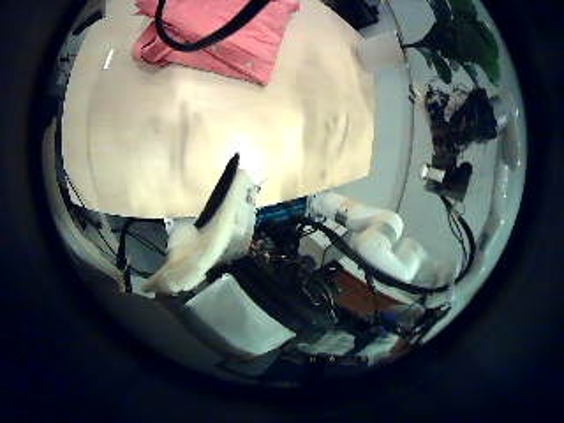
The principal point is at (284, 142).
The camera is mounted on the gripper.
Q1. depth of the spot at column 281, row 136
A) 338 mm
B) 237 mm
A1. A) 338 mm

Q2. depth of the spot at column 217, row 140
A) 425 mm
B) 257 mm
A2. B) 257 mm

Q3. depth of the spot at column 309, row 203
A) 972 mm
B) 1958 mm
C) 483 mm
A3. C) 483 mm

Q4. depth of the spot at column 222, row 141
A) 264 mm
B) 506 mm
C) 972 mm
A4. A) 264 mm

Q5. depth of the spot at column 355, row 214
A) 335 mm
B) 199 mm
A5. A) 335 mm

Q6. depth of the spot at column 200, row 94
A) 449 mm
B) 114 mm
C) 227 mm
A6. C) 227 mm

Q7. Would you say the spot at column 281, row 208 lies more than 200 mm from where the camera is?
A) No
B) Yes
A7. B) Yes

